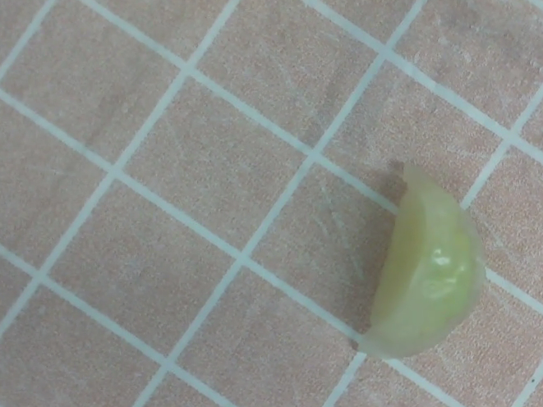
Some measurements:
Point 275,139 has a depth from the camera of 24.5 centimetres.
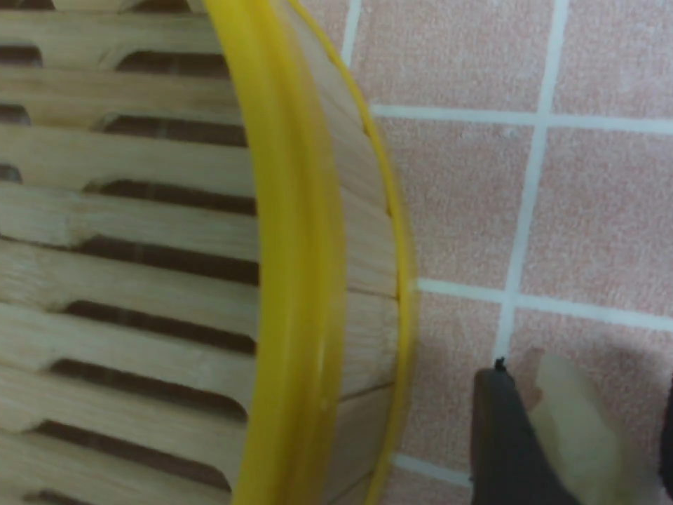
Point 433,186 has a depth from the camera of 14.1 centimetres.
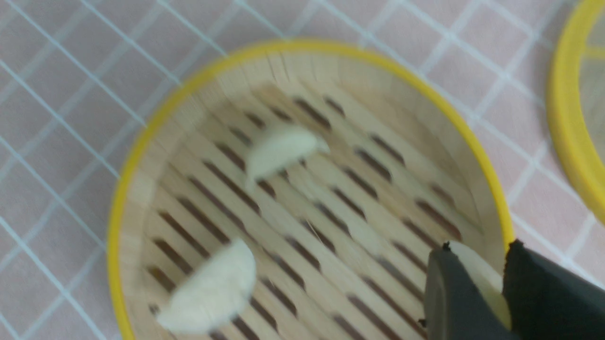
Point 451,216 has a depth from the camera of 26.5 centimetres.
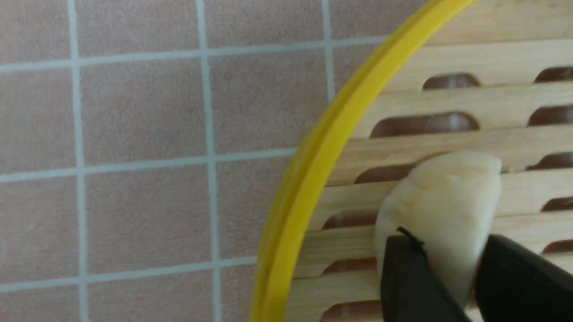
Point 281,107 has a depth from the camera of 15.4 centimetres.
